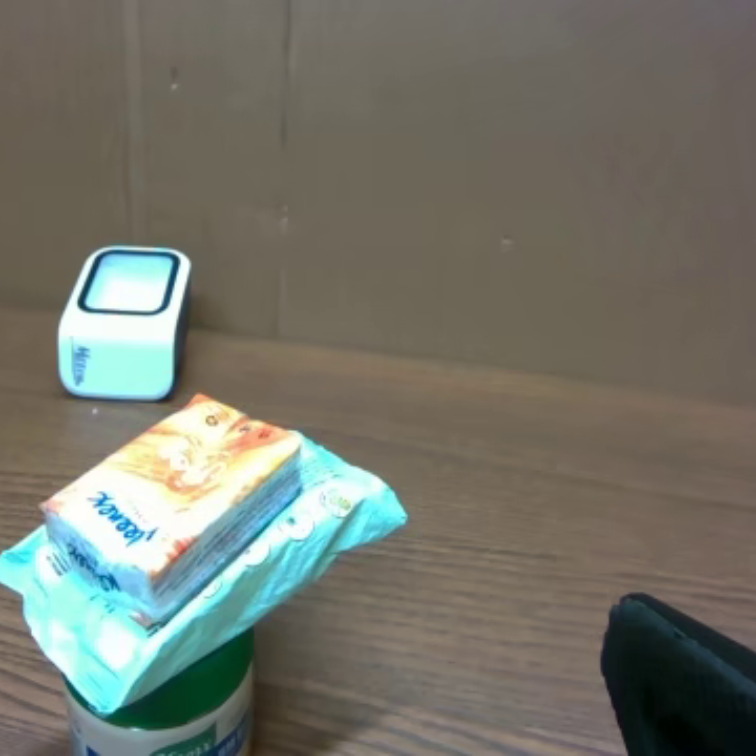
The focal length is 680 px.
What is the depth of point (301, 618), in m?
0.34
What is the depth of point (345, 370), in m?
0.60
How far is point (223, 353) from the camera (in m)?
0.62
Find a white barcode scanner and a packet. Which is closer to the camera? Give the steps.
White barcode scanner: at (127, 313), depth ~ 52.7 cm
Packet: at (116, 652), depth ~ 19.4 cm
Depths: 19.4 < 52.7
Closer: packet
